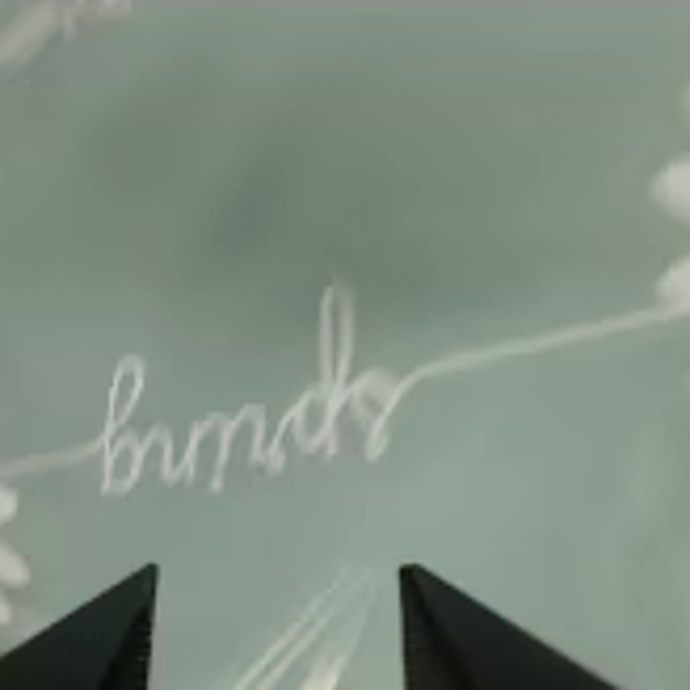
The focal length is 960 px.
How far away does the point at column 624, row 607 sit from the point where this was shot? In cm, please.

22.8cm.

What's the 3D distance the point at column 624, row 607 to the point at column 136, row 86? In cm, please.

17.3cm.

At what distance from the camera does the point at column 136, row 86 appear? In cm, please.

24.4cm.

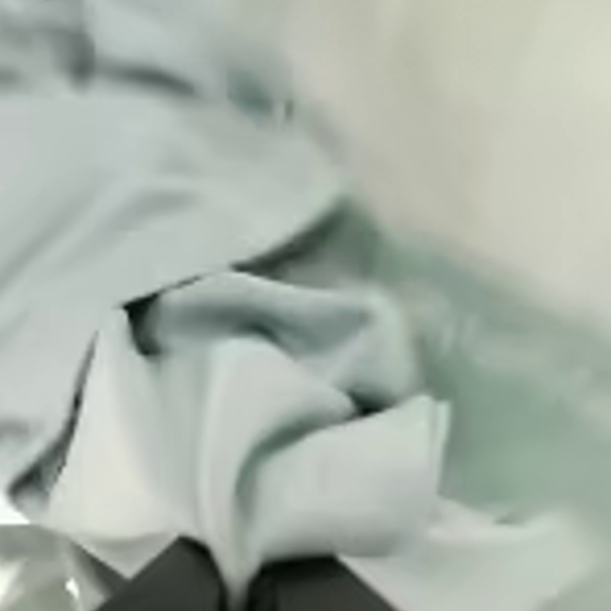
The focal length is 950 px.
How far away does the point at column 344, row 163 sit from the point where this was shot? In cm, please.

30.5cm.

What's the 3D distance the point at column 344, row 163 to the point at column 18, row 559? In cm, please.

18.9cm.

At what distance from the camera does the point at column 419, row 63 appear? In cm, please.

28.4cm.

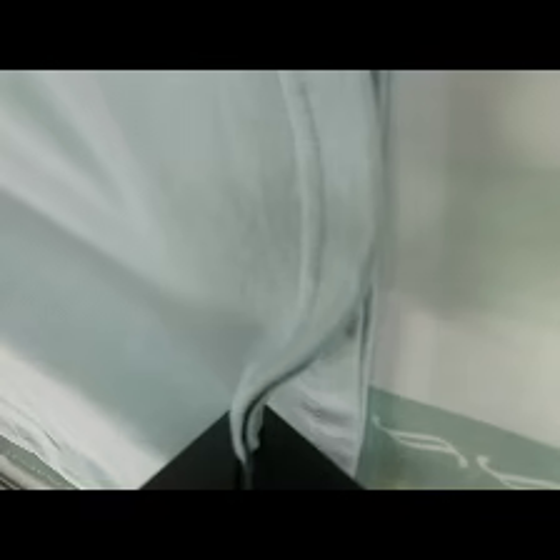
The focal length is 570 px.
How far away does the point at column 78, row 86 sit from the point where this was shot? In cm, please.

18.6cm.

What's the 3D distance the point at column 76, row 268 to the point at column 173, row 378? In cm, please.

6.8cm.

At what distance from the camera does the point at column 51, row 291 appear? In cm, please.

28.8cm.

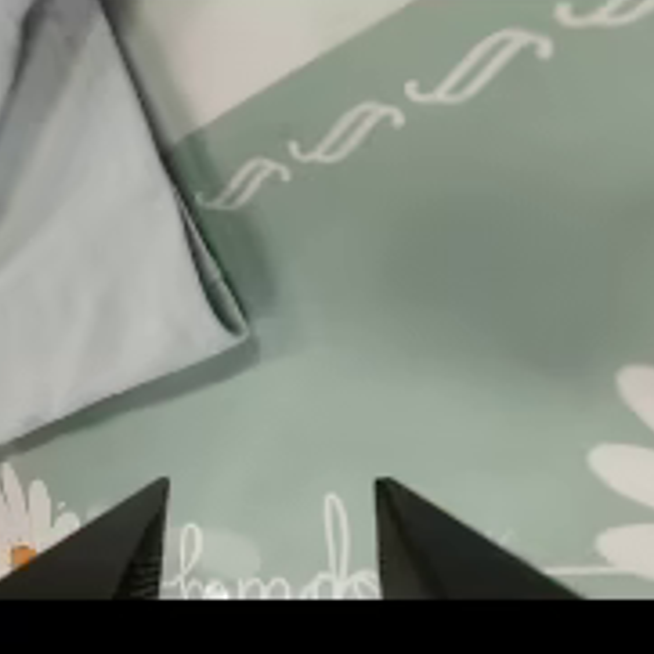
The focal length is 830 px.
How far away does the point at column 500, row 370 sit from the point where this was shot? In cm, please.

19.3cm.

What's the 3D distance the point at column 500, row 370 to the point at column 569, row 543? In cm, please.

4.5cm.

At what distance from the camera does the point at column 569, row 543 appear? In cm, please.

19.8cm.

